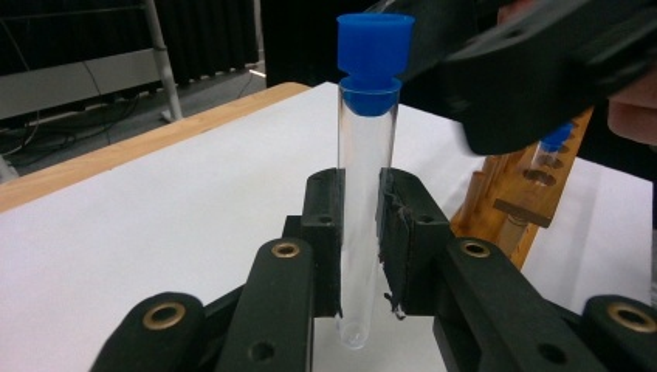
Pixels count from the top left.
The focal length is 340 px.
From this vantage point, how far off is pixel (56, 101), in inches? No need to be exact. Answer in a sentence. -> From the lens, pixel (56, 101) is about 55 inches away.
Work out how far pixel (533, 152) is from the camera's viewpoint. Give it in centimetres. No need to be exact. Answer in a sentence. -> From the lens, pixel (533, 152) is about 27 centimetres away.
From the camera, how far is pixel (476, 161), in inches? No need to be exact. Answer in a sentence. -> The camera sees pixel (476, 161) at a depth of 17 inches.
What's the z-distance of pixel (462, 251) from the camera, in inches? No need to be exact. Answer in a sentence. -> From the lens, pixel (462, 251) is about 3 inches away.
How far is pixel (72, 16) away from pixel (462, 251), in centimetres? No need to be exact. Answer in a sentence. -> The 3D distance between pixel (72, 16) and pixel (462, 251) comes to 208 centimetres.
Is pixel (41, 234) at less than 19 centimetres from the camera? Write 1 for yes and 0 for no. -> 0
